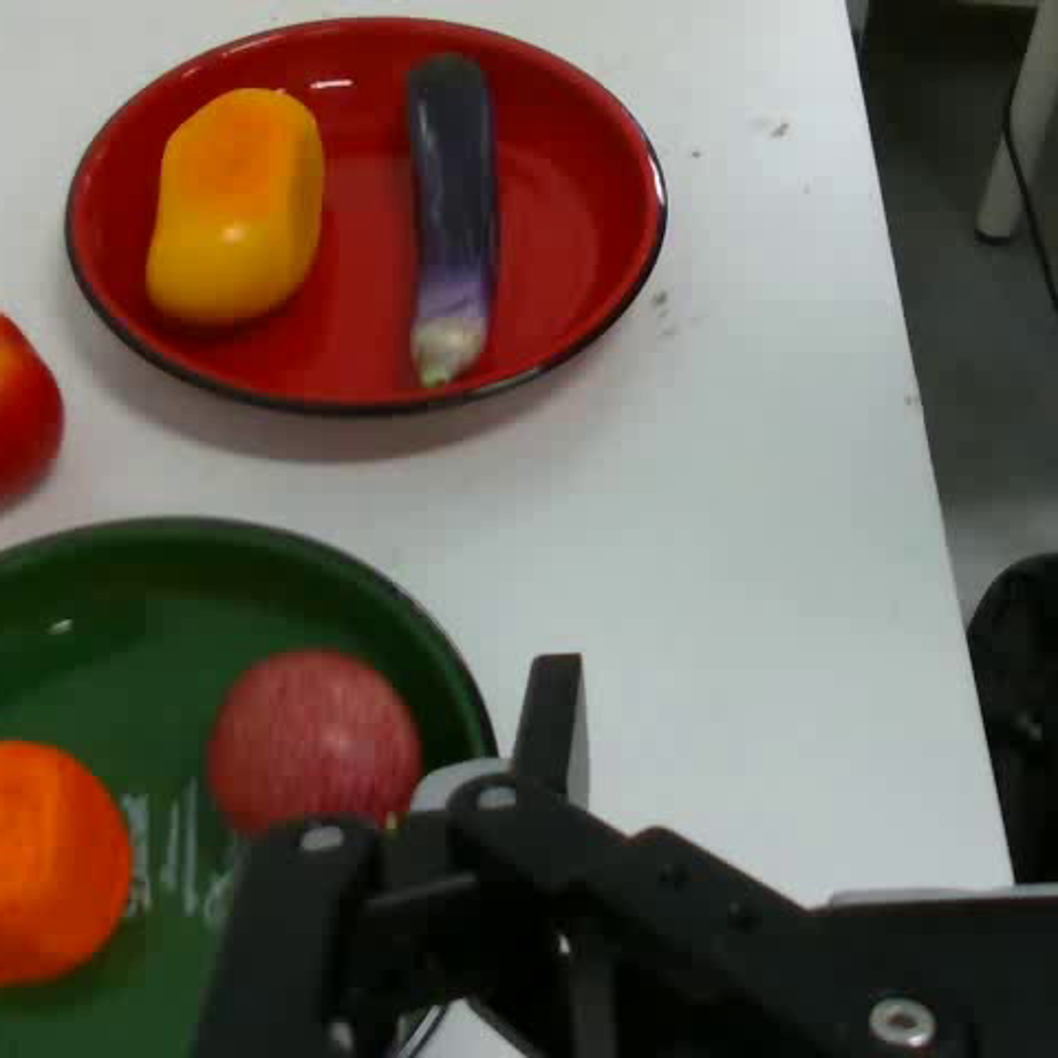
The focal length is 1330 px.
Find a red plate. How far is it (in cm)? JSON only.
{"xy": [580, 175], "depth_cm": 61.6}
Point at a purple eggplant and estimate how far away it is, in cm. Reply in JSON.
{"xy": [448, 93], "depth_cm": 58.6}
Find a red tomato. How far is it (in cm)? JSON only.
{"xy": [7, 408], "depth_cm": 45.9}
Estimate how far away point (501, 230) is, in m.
0.600
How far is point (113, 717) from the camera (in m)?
0.437
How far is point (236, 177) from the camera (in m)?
0.529
